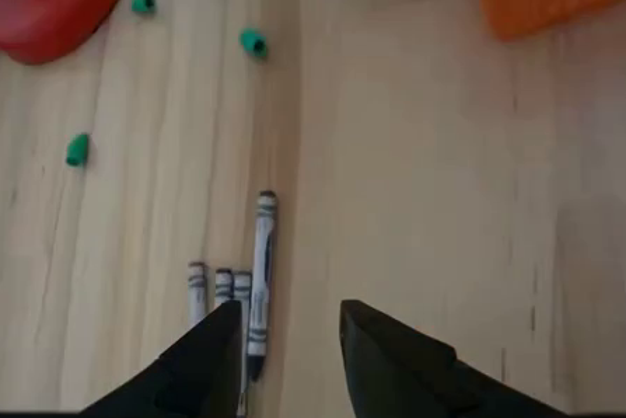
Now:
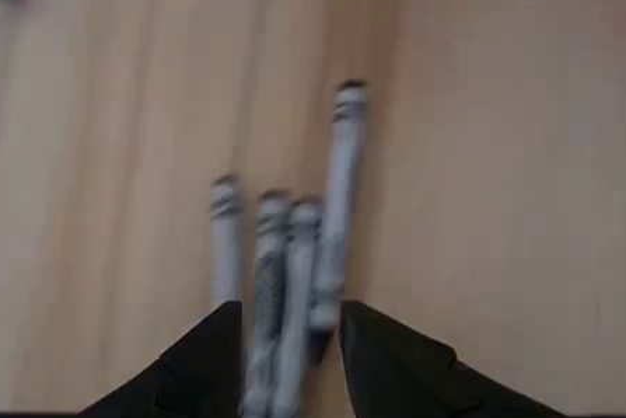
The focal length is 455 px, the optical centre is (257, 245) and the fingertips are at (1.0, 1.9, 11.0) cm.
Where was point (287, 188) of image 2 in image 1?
[232, 267]
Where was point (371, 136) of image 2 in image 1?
[280, 232]
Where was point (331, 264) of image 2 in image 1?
[257, 312]
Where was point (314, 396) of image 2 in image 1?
[255, 404]
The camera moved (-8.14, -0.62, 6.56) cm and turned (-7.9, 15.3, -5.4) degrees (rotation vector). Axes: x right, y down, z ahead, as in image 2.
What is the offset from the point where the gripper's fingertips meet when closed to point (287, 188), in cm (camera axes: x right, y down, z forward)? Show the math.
Same point in image 1: (232, 267)
Lens distortion: small
Corrected for the turn = (232, 267) rotated by (7.9, -15.3, 5.4) degrees = (106, 195)
Disparity in x = 106 - 287 = -181 px
Pixels from centre = 106 - 257 = -151 px
Depth = (focal length × move right - pixels from centre × move ahead) / disparity = (455 × (-8.14) - (-151) × 6.56) / (-181) = (-3703.7 - (-990.56)) / (-181) = -2713.14 / (-181) = 15.0 cm
Right of the camera = (x - centre x) × depth / focal length = (287 - 257) × 15.0 / 455 = 1.0 cm
Down from the camera = (y - centre y) × depth / focal length = (188 - 245) × 15.0 / 455 = -1.9 cm
Offset = (right, down, depth) - fingertips = (1.0, -1.9, 15.0) - (1.0, 1.9, 11.0) = (0.0, -3.8, 4.0) cm
Would the fingertips close on that exact spot? no
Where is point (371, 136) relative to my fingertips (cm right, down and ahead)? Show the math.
Same point in image 1: (280, 232)
Lens distortion: small
Corrected for the turn = (280, 232) rotated by (7.9, -15.3, 5.4) degrees = (161, 164)
Disparity in x = 161 - 371 = -210 px
Pixels from centre = 161 - 257 = -96 px
Depth = (focal length × move right - pixels from centre × move ahead) / disparity = (455 × (-8.14) - (-96) × 6.56) / (-210) = (-3703.7 - (-629.76)) / (-210) = -3073.94 / (-210) = 14.6 cm
Right of the camera = (x - centre x) × depth / focal length = (371 - 257) × 14.6 / 455 = 3.7 cm
Down from the camera = (y - centre y) × depth / focal length = (136 - 245) × 14.6 / 455 = -3.5 cm
Offset = (right, down, depth) - fingertips = (3.7, -3.5, 14.6) - (1.0, 1.9, 11.0) = (2.7, -5.4, 3.6) cm
Would the fingertips close on that exact spot? no
